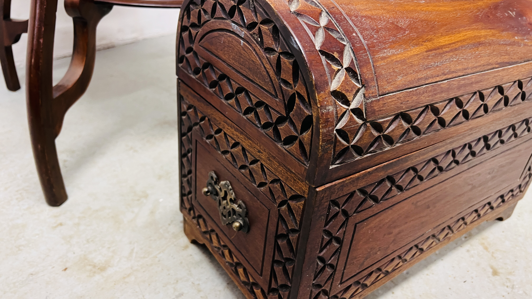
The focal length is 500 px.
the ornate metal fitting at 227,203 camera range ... 0.595 meters.
